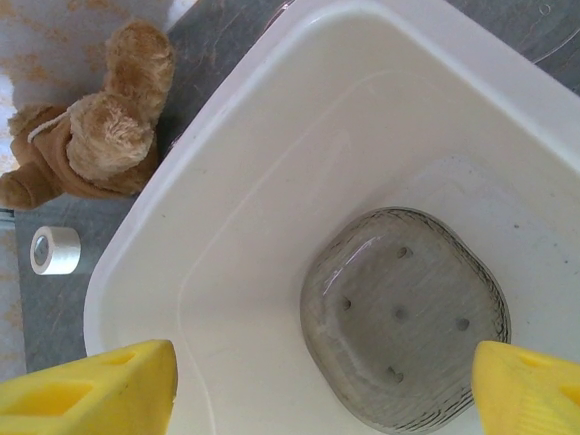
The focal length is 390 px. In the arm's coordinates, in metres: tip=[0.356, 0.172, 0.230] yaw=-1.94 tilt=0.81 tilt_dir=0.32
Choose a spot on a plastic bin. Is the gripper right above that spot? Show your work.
Plastic bin: at (240, 196)
Going straight down, the gripper lands at: (488, 301)
Error right in the picture ≈ -0.102 m
Error up in the picture ≈ 0.060 m
Picture right, in the arm's axes = (cos(yaw), sin(yaw)) = (cos(-1.94), sin(-1.94)) = (-0.361, -0.933)
Picture up, in the arm's axes = (-sin(yaw), cos(yaw)) = (0.933, -0.361)
Move = error right × picture right + error up × picture up = -0.102 × (-0.361, -0.933) + 0.060 × (0.933, -0.361) = (0.093, 0.074) m
Target = tip + move = (0.356, 0.172) + (0.093, 0.074) = (0.449, 0.246) m
Length of the move = √(0.093² + 0.074²) = 0.119 m
Lined up (within 0.02 m)? 0.119 ≥ 0.02, so no
